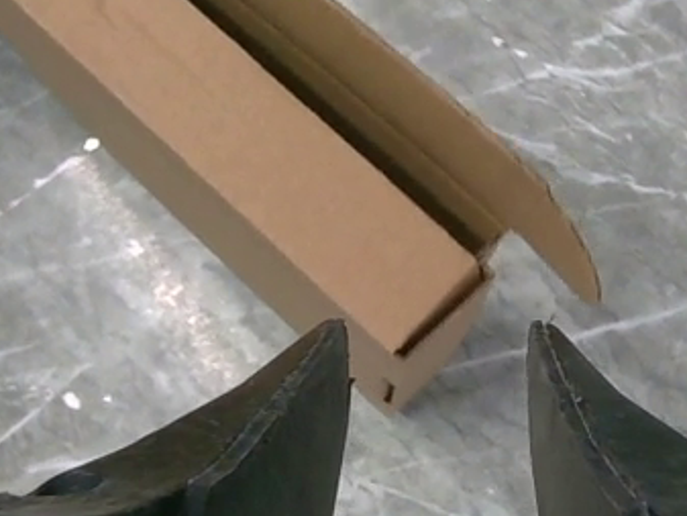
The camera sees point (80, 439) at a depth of 13.4 inches.
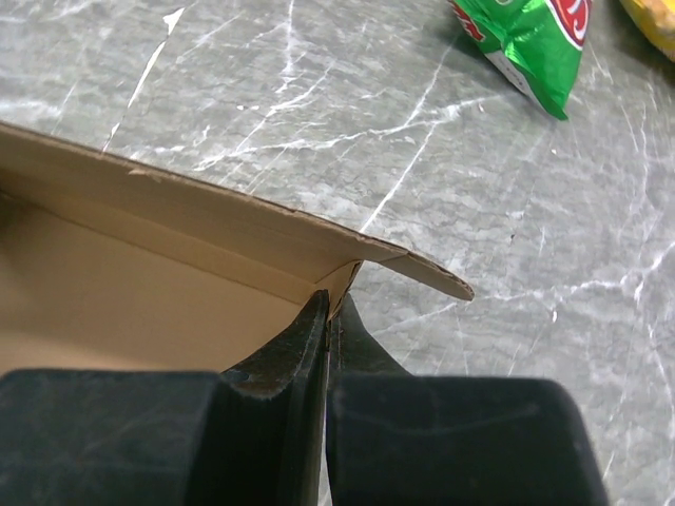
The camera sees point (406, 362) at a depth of 10.6 inches.
